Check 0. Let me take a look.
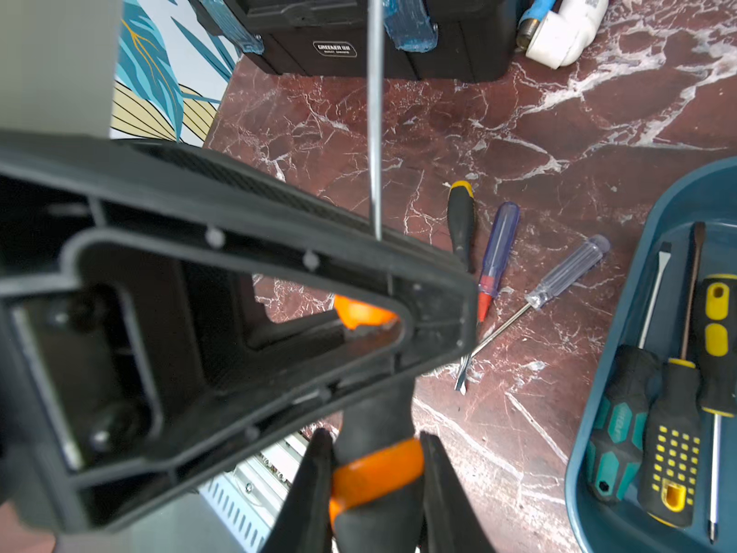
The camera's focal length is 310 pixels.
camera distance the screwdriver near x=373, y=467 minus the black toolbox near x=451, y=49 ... -21.6 centimeters
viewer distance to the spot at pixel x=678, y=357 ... 20.7 centimeters
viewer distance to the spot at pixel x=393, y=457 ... 7.5 centimeters
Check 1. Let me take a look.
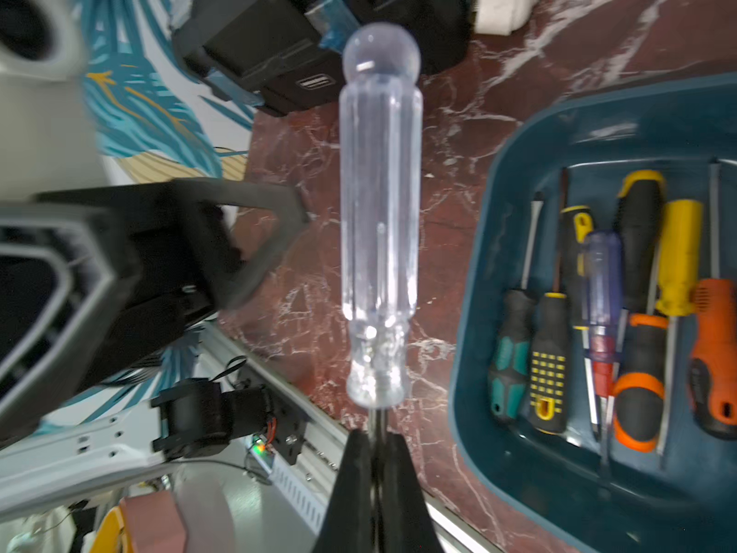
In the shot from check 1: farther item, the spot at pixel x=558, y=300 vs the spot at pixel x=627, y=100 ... the spot at pixel x=558, y=300
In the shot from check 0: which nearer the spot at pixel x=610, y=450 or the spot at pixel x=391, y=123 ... the spot at pixel x=610, y=450
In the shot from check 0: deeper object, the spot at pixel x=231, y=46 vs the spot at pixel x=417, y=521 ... the spot at pixel x=231, y=46
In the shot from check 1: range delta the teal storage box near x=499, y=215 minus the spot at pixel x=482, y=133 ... -6.7 centimeters
